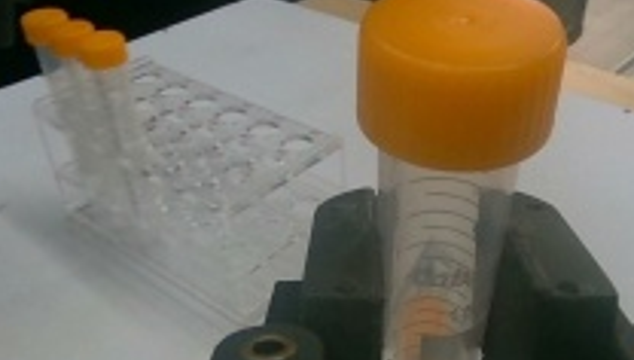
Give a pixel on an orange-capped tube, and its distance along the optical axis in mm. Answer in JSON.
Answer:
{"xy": [443, 239], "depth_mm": 72}

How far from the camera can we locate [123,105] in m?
0.332

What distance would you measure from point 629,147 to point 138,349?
1.139ft

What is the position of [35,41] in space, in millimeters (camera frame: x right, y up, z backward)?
(-136, 66, -345)

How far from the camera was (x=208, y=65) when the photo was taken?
1.908 ft

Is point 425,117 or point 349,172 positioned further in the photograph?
point 349,172

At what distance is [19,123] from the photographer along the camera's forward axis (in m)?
0.507

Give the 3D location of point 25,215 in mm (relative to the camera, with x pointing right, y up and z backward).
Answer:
(-173, -22, -415)

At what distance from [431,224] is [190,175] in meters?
0.260

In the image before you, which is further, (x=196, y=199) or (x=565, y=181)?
(x=565, y=181)

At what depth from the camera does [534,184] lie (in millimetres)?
418

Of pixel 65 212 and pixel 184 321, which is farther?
pixel 65 212

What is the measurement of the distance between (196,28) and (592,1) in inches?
96.75

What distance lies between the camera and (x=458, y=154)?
0.061 m

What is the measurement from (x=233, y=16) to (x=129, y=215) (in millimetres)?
352

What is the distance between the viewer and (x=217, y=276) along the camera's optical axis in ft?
1.087

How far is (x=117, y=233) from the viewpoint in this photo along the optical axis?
0.387 meters

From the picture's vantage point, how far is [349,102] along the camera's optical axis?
520 millimetres
